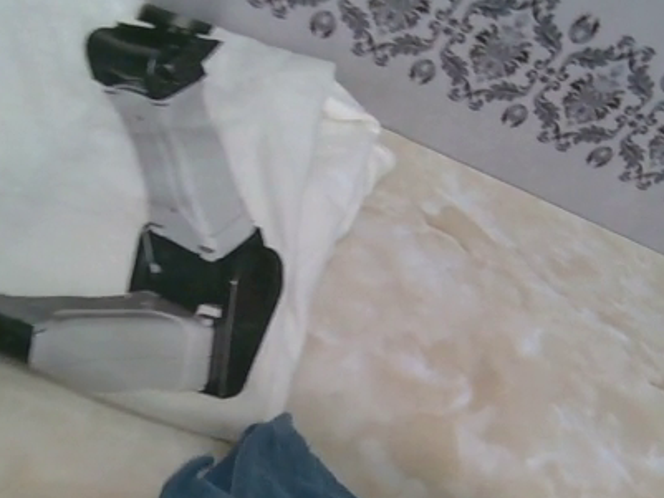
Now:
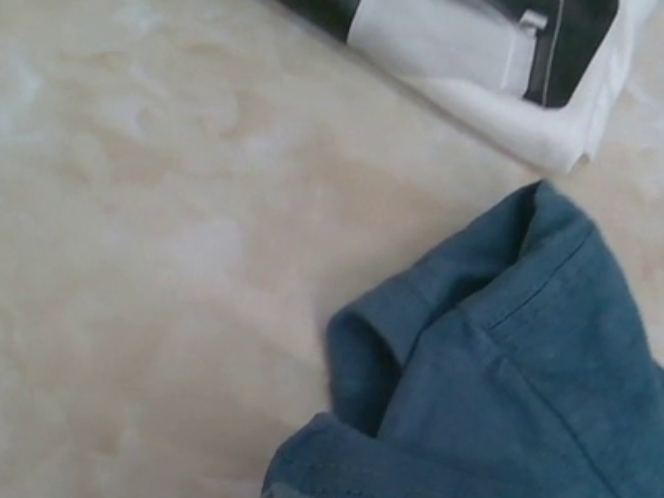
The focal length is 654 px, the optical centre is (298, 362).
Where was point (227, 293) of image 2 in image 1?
out of view
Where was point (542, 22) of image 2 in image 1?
[217, 311]
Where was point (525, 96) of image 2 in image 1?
[206, 389]
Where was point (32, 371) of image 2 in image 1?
out of view
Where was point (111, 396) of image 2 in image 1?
out of view
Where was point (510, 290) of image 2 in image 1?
out of view
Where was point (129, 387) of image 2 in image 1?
out of view
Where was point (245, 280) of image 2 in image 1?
out of view
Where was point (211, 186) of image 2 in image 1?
out of view
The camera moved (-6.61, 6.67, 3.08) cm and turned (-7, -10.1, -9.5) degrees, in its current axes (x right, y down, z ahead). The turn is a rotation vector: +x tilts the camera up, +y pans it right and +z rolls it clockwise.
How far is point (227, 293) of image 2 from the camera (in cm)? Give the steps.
Same point in image 1: out of view, so can't triangulate
Depth by eye ≈ 18.2 cm
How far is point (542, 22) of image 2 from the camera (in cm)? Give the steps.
Same point in image 1: (217, 311)
Lens distortion: small
Corrected for the turn = (217, 311) rotated by (7, 10.1, 9.5) degrees = (348, 227)
Shift in y = 227 − 22 = 205 px
Pixels from centre = 227 − 362 = -135 px
Depth = (focal length × move down − pixels from centre × move ahead) ÷ shift = (654 × 6.67 − (-135) × 3.08) ÷ 205 = (4362.18 − (-415.8)) ÷ 205 = 4777.98 ÷ 205 = 23.3 cm
